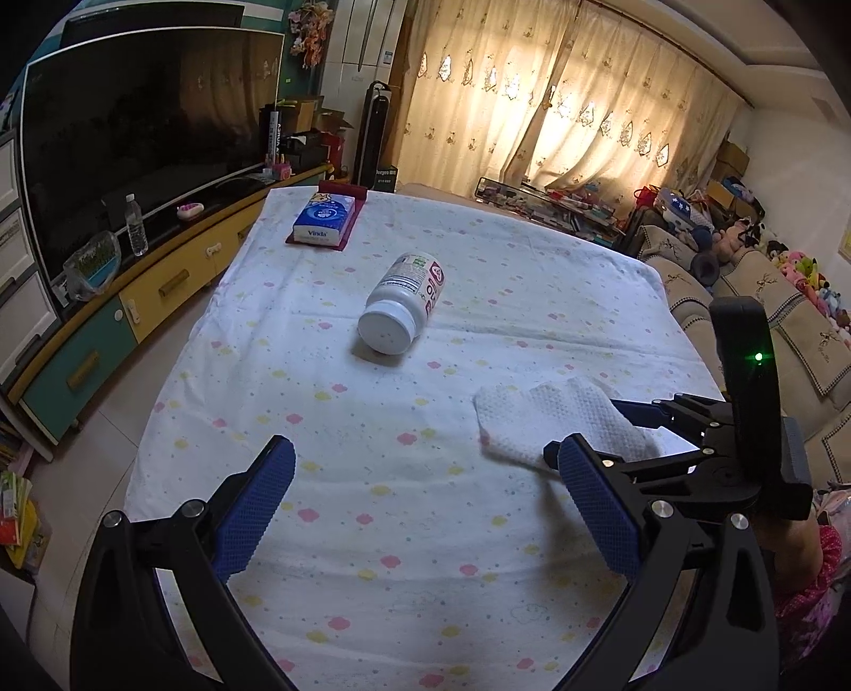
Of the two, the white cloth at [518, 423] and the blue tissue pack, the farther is the blue tissue pack.
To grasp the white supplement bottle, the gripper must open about 0.042 meters.
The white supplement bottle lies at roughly 0.223 meters from the camera.
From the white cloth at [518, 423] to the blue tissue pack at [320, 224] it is 0.270 meters.
